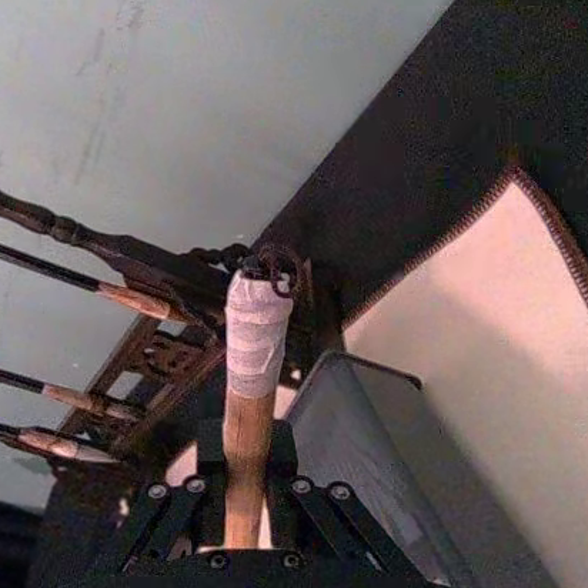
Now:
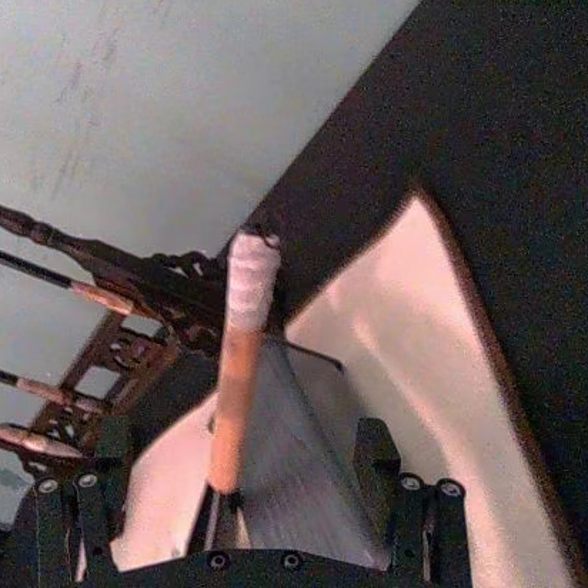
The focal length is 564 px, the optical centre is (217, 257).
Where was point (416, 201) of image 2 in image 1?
[512, 186]
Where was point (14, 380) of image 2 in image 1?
[40, 387]
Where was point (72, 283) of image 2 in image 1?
[100, 285]
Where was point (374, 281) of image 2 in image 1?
[458, 279]
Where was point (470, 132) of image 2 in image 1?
[583, 98]
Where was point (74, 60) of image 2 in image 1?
[95, 27]
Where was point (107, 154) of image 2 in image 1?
[134, 133]
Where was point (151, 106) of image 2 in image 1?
[183, 77]
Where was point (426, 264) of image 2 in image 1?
[529, 264]
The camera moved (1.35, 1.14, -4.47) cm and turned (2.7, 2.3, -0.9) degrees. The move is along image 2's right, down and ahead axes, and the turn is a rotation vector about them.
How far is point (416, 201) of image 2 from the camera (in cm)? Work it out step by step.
Same point in image 1: (512, 186)
Lens distortion: small
Corrected for the turn = (512, 186) rotated by (-2.7, -2.3, 0.9) degrees = (483, 218)
Parallax in x = 483 − 416 = 67 px
Pixels from centre = 483 − 217 = 266 px
Depth = (focal length × move right − pixels from centre × move ahead) / parallax = (564 × 1.35 − 266 × (-4.47)) / 67 = (761.4 − (-1189.02)) / 67 = 1950.42 / 67 = 29.1 cm
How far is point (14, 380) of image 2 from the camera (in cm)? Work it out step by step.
Same point in image 1: (40, 387)
Lens distortion: small
Corrected for the turn = (40, 387) rotated by (-2.7, -2.3, 0.9) degrees = (10, 414)
Parallax in y = 414 − 380 = 34 px
Pixels from centre = 414 − 257 = 157 px
Depth = (focal length × move down − pixels from centre × move ahead) / parallax = (564 × 1.14 − 157 × (-4.47)) / 34 = (642.96 − (-701.79)) / 34 = 1344.75 / 34 = 39.6 cm
